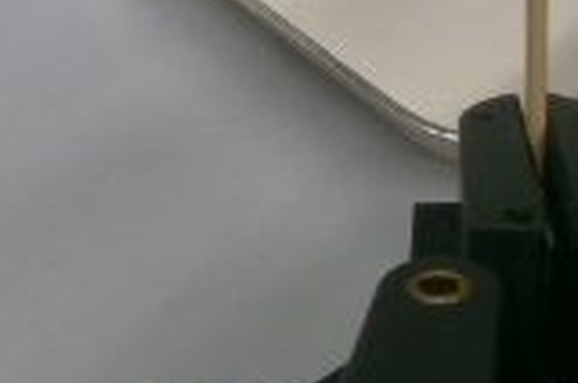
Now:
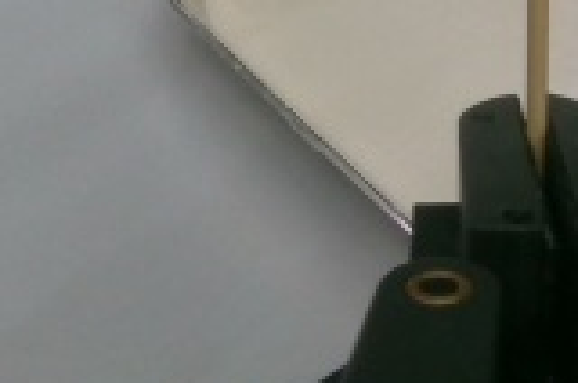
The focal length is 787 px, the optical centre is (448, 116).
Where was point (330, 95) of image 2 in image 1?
out of view
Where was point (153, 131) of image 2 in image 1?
[107, 21]
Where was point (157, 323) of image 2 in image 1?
[101, 181]
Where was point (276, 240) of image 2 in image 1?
[224, 108]
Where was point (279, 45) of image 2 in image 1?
out of view
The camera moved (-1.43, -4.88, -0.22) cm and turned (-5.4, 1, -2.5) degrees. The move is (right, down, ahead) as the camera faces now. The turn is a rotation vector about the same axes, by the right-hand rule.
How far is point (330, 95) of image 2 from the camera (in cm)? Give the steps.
In image 1: out of view, so can't triangulate
Estimated depth ≈ 19.9 cm
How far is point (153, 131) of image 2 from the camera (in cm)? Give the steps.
In image 1: (107, 21)
Lens distortion: small
With the camera's turn undone = (107, 21) rotated by (5.4, -1, 2.5) degrees = (91, -72)
Shift in y = -72 - 131 = -203 px
Pixels from centre = -72 - 116 = -188 px
Depth = (focal length * move down - pixels from centre * move ahead) / shift = (787 * (-4.88) - (-188) * (-0.22)) / (-203) = (-3840.56 - 41.36) / (-203) = -3881.92 / (-203) = 19.1 cm
